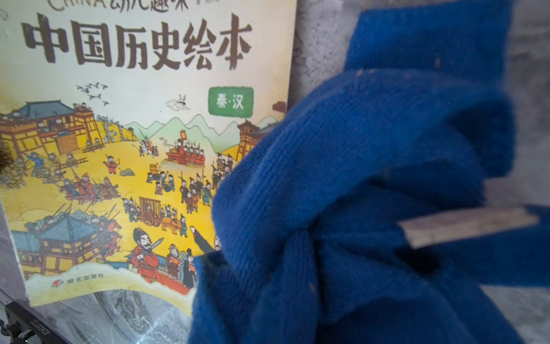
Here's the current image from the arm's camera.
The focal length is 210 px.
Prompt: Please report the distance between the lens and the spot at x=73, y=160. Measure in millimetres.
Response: 147 millimetres

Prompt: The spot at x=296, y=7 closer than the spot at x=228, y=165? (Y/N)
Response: Y

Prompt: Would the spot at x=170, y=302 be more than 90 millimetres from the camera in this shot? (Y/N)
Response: Y

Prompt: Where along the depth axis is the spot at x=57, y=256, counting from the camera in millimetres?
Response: 189 millimetres

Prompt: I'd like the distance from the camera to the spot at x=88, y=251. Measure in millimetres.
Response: 180 millimetres

